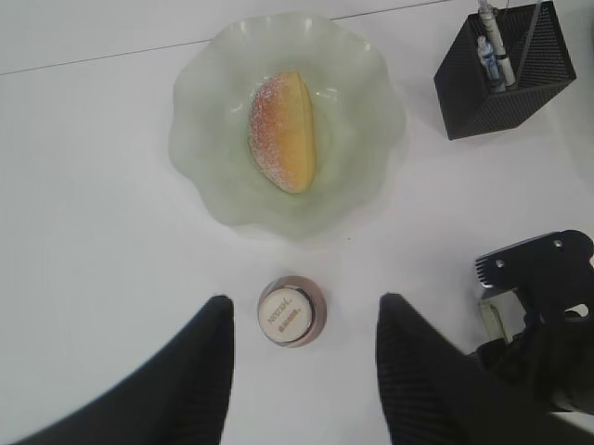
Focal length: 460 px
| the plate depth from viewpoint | 0.459 m |
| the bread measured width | 0.060 m |
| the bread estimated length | 0.109 m |
